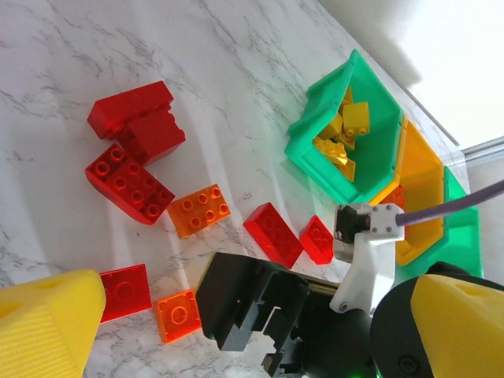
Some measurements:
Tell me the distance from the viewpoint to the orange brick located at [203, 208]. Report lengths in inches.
10.6 inches
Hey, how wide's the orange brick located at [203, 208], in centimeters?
3.0 centimeters
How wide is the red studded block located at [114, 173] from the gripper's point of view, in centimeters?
3.5 centimeters
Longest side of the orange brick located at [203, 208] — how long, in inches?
2.0 inches
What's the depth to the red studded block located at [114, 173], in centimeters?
23.0 centimeters
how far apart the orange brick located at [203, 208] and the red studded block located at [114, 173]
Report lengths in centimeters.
7.8 centimeters
